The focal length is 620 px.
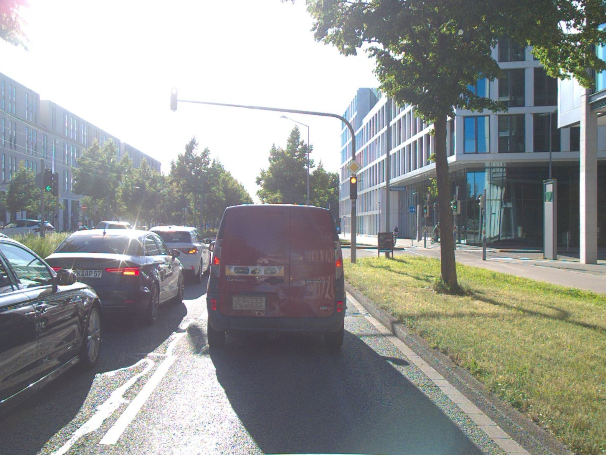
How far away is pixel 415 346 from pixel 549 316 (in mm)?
3056

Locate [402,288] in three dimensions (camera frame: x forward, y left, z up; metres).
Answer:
(14.05, -2.23, -1.31)

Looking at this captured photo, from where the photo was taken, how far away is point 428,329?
862 cm

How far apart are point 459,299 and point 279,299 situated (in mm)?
5855

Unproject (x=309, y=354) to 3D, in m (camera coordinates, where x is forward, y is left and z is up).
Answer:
(7.51, -0.08, -1.46)

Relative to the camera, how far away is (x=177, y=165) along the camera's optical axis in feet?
226

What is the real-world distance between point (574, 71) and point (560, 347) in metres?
6.95

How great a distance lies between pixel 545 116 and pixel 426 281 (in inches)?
1460

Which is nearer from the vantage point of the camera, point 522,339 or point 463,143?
point 522,339

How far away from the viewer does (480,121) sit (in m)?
49.7

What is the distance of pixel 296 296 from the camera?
24.5ft

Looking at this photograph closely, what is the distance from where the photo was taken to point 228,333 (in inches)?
319

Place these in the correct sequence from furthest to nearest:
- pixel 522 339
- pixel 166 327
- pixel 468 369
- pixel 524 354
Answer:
1. pixel 166 327
2. pixel 522 339
3. pixel 524 354
4. pixel 468 369

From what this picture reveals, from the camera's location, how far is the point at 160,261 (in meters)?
10.0

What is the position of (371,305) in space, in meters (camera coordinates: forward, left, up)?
(11.90, -1.31, -1.43)

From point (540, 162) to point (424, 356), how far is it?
46.9 metres

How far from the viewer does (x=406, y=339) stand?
862cm

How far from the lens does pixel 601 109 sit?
28931mm

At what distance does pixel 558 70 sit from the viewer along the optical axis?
1287 cm

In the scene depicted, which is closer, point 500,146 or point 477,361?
point 477,361

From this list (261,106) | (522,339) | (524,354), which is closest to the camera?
(524,354)

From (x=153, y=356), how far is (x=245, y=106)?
1730 cm

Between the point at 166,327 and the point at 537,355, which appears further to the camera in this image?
the point at 166,327
